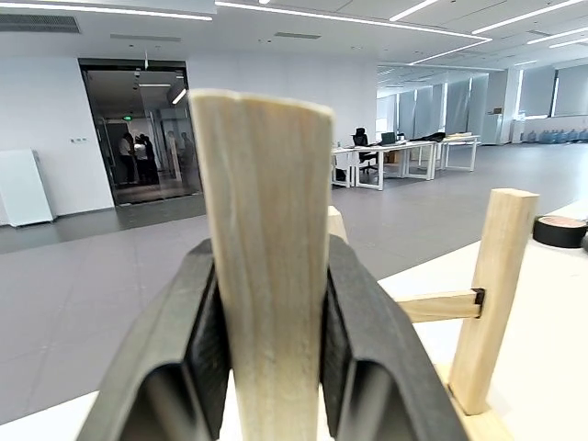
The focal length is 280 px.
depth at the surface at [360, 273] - 6.9 cm
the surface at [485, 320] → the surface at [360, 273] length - 22.6 cm
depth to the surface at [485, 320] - 23.1 cm
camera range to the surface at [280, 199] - 6.1 cm
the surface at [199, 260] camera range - 7.1 cm
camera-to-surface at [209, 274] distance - 6.7 cm
